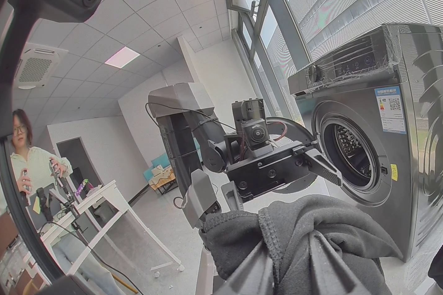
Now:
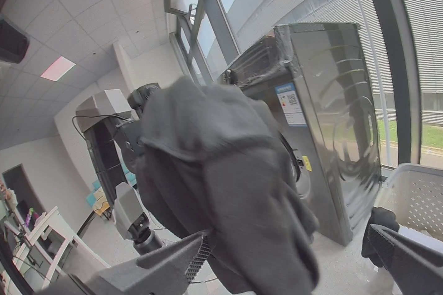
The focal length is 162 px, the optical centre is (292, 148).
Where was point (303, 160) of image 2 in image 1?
[390, 168]
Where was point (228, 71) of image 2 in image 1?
[313, 66]
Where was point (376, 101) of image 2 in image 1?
out of view
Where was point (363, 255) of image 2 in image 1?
[430, 274]
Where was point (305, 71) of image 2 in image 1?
[409, 76]
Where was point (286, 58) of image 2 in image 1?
[395, 60]
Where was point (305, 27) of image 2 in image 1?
[408, 28]
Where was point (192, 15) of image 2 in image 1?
[255, 12]
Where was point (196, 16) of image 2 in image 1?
[258, 13]
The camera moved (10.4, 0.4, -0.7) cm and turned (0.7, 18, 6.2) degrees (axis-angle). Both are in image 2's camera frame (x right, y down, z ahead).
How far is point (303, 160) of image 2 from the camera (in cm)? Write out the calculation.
Match in image 1: (390, 168)
Lens distortion: too large to triangulate
Depth ~ 47.3 cm
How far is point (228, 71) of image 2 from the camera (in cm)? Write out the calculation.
Match in image 1: (313, 66)
Lens distortion: too large to triangulate
Depth ~ 50.1 cm
